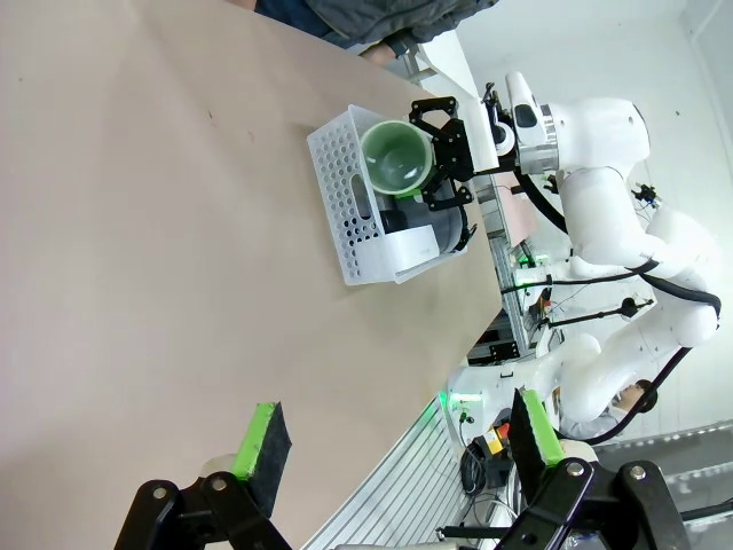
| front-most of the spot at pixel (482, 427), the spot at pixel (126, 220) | spot at pixel (126, 220) |
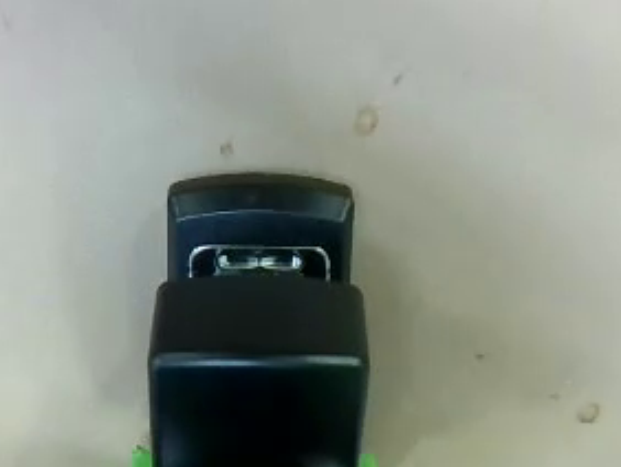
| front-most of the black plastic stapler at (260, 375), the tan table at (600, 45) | black plastic stapler |
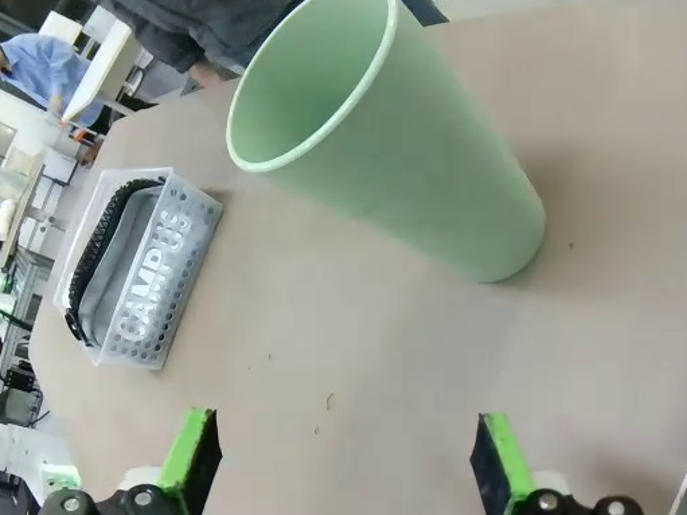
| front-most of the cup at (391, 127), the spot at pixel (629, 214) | cup at (391, 127) |
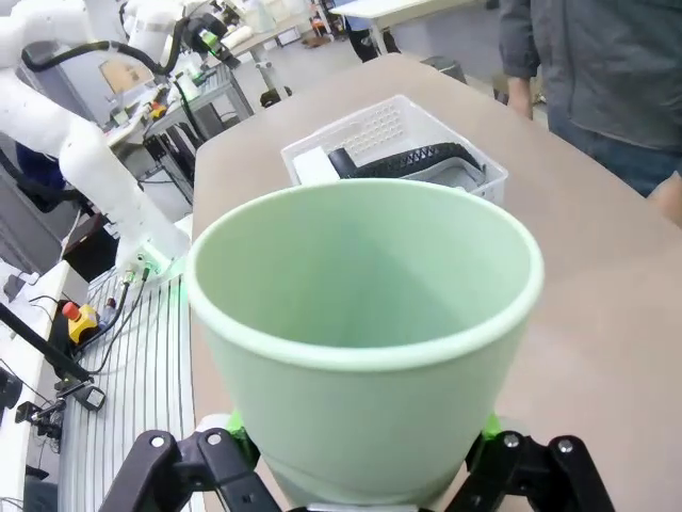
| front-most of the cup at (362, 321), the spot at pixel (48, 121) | cup at (362, 321) |
